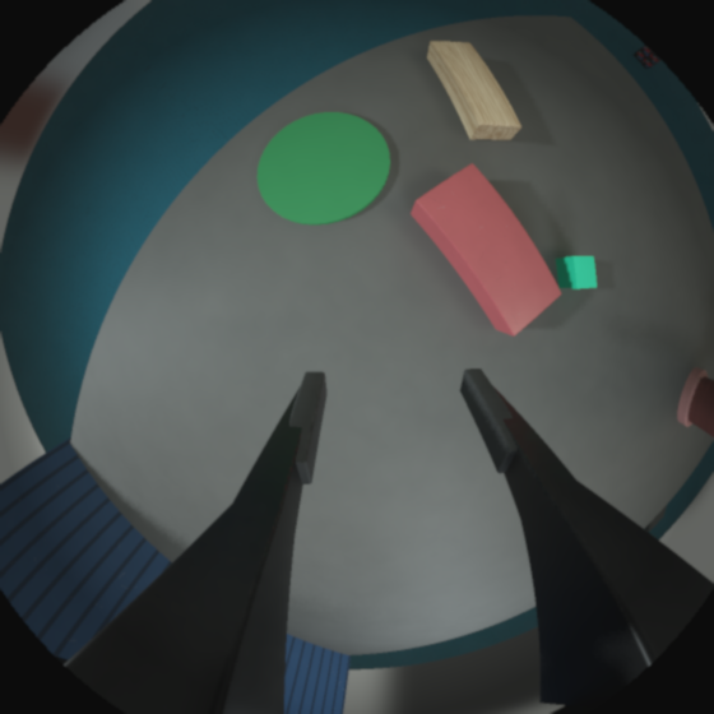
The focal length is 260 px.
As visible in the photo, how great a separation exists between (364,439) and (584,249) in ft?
0.822

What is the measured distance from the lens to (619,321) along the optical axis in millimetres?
161

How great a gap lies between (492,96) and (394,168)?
10.5cm

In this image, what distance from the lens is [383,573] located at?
0.258m

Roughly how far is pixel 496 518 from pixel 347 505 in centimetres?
16.4

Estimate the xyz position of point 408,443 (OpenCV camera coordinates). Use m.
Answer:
(0.042, 0.070, 0.205)

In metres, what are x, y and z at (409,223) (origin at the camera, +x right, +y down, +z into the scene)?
(0.037, -0.092, 0.165)

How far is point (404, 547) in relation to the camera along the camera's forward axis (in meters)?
0.240

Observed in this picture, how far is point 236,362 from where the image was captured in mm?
201

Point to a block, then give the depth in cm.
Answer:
(487, 249), 13.7 cm

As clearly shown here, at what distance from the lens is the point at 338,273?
178 mm

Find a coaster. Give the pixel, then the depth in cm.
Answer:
(323, 168), 15.5 cm

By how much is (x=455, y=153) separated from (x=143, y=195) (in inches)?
53.33

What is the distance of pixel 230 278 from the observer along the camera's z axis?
0.606ft

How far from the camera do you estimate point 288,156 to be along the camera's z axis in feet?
0.505

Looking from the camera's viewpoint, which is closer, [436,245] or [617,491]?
[436,245]

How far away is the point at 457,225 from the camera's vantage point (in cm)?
13.5

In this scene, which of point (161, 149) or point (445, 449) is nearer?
point (445, 449)

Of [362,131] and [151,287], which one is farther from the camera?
[151,287]
